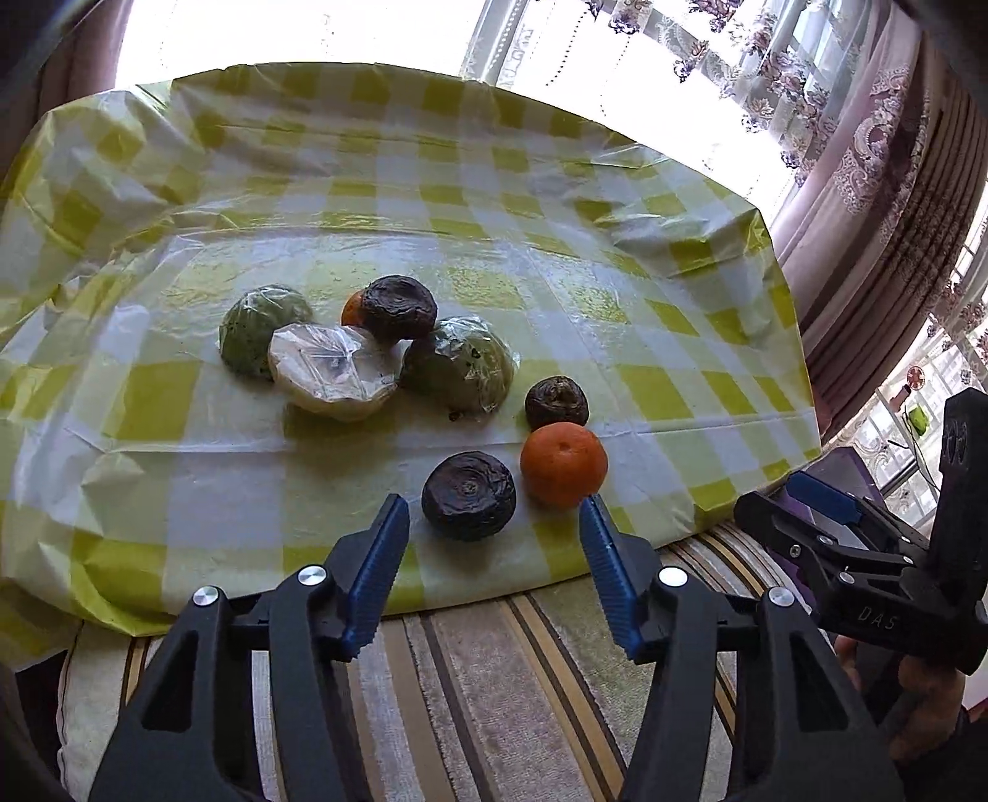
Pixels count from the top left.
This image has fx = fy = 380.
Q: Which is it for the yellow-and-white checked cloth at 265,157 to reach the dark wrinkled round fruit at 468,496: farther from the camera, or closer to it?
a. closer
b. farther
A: a
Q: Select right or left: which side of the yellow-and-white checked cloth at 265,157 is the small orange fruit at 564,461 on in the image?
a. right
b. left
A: a
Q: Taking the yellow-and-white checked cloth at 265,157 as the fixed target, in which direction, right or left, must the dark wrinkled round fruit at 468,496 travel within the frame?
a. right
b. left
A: b
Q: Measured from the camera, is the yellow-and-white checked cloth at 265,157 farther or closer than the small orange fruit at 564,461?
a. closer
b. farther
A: b
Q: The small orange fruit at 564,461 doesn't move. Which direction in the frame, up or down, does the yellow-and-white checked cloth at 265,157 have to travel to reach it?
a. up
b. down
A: b
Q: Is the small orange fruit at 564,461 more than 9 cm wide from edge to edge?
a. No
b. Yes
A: a
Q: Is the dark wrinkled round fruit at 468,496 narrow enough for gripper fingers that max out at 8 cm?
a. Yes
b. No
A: a
